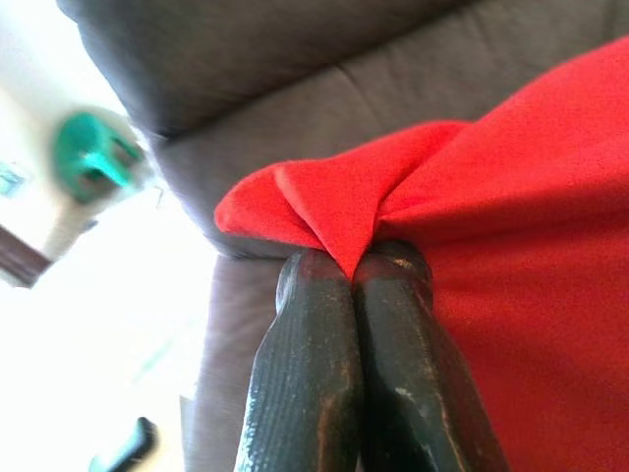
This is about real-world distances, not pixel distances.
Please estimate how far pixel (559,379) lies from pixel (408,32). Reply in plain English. About 443 mm apart.
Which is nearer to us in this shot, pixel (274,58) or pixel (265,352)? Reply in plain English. I'd say pixel (265,352).
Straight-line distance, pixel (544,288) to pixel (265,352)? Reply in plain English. roughly 68 mm
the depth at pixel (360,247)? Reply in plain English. 80 mm, roughly.
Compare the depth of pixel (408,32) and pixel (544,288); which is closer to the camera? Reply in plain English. The nearer one is pixel (544,288).
